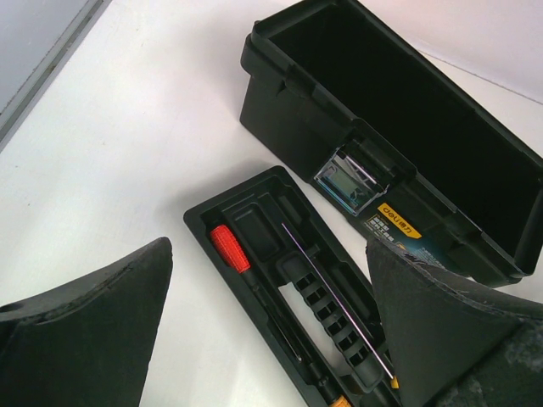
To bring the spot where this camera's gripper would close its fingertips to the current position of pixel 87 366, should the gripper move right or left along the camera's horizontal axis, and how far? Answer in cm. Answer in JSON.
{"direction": "left", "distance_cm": 4.4}

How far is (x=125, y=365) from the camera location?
0.334 ft

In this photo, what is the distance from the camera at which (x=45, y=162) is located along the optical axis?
1.157ft

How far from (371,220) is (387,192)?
0.190ft

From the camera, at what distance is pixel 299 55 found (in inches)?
16.16

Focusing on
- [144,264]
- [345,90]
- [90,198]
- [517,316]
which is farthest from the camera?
[345,90]

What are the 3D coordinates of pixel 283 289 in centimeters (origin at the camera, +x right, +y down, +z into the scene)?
(1.0, 9.2, 35.5)

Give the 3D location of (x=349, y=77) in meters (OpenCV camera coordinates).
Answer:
(0.101, -0.171, 0.444)

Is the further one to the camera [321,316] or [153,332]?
[321,316]

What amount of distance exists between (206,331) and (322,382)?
12.4 centimetres

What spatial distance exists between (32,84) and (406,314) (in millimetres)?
503

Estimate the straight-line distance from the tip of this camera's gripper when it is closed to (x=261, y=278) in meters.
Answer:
0.209

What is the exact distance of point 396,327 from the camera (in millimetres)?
115

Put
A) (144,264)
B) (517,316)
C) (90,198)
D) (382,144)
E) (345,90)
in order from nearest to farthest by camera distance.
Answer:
(517,316)
(144,264)
(382,144)
(90,198)
(345,90)

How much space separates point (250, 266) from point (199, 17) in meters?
0.404

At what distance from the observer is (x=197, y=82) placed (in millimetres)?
456

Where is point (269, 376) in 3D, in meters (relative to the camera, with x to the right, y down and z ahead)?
(-0.005, 0.173, 0.330)

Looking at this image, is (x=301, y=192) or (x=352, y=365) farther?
(x=301, y=192)

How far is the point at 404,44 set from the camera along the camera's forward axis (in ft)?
1.242

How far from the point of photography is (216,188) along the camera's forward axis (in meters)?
0.398

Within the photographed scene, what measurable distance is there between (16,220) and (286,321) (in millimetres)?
286

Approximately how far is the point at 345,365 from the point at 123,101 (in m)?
0.400

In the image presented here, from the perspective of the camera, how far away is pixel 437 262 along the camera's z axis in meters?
0.350

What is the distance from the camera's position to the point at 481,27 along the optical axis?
0.603m

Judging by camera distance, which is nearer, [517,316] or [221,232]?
[517,316]

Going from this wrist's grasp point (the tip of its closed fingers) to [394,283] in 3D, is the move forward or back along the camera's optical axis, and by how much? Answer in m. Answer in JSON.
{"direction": "back", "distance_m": 0.033}

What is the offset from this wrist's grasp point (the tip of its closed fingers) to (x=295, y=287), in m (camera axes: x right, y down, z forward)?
(0.024, 0.066, 0.185)
